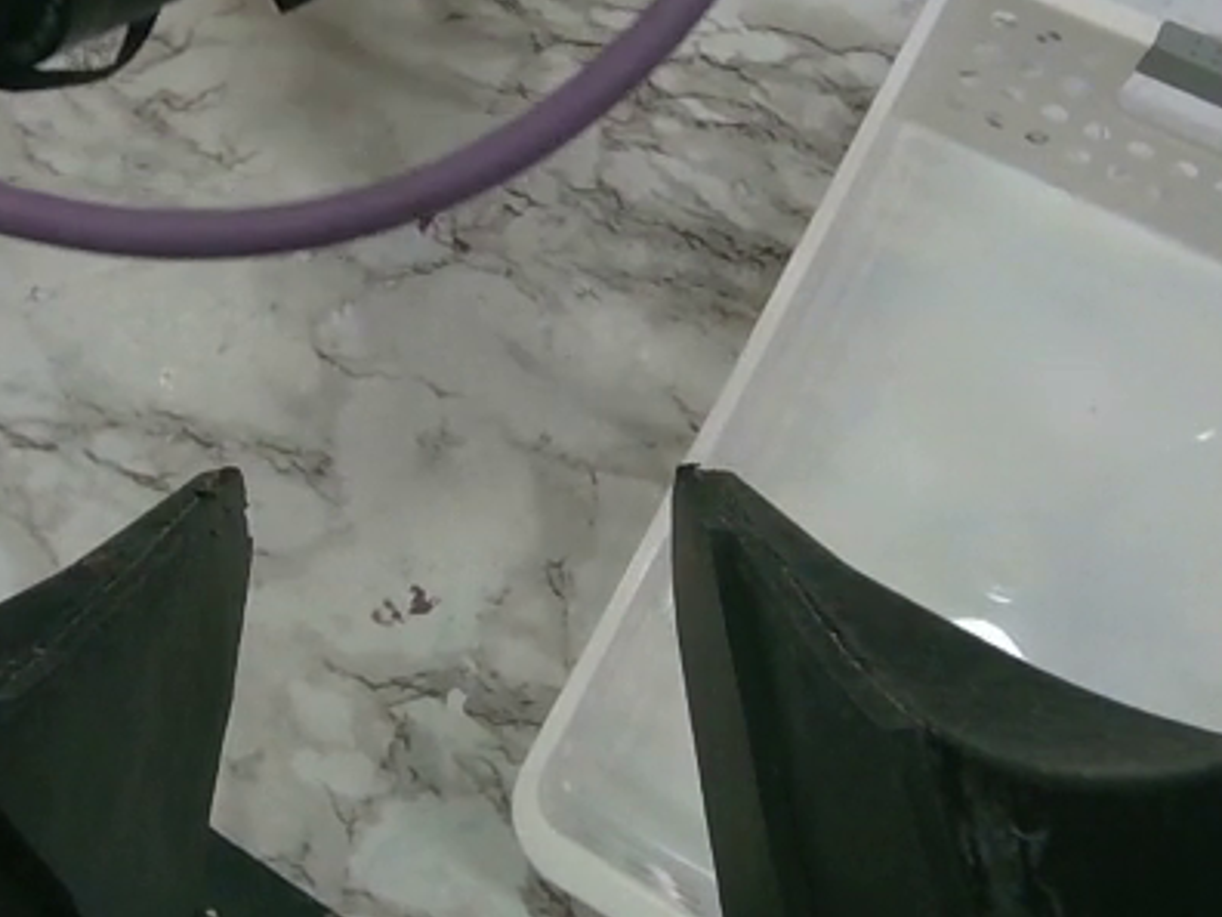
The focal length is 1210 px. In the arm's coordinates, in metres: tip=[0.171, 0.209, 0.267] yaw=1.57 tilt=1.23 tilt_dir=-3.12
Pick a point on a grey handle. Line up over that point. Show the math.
Grey handle: at (1198, 66)
Spot straight below the gripper: (544, 689)
Error right in the picture ≈ 0.200 m
Error up in the picture ≈ 0.166 m
Picture right, in the arm's axes = (cos(yaw), sin(yaw)) = (cos(1.57), sin(1.57)) = (0.001, 1.000)
Picture up, in the arm's axes = (-sin(yaw), cos(yaw)) = (-1.000, 0.001)
Move = error right · picture right + error up · picture up = 0.200 · (0.001, 1.000) + 0.166 · (-1.000, 0.001) = (-0.166, 0.200) m
New position = tip + move = (0.171, 0.209) + (-0.166, 0.200) = (0.005, 0.409) m
Distance to move = √((-0.166)² + 0.200²) = 0.260 m
Lined up before moving (within 0.02 m)? 0.260 ≥ 0.02, so no
